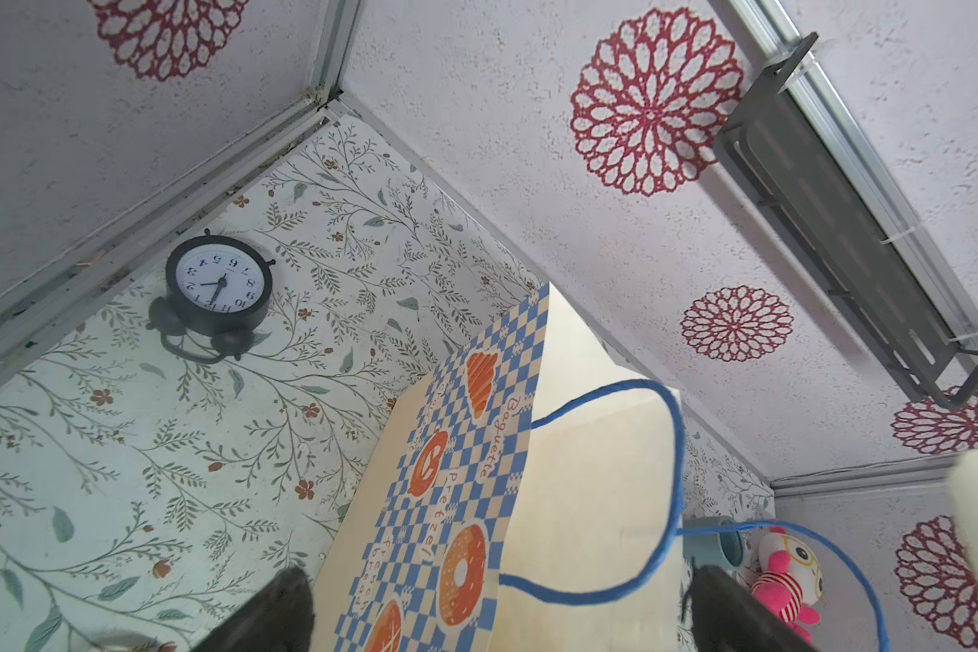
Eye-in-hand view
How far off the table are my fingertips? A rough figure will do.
approximately 14in

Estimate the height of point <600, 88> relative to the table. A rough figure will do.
approximately 10in

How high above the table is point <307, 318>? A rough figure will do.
approximately 0in

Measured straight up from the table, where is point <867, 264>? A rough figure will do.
approximately 14in

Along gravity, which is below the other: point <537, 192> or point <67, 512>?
point <67, 512>

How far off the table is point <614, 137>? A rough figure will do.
approximately 9in

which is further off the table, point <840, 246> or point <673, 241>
point <840, 246>

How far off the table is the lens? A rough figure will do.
approximately 18in

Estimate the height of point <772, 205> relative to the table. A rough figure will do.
approximately 13in

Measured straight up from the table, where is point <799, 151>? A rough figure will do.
approximately 15in

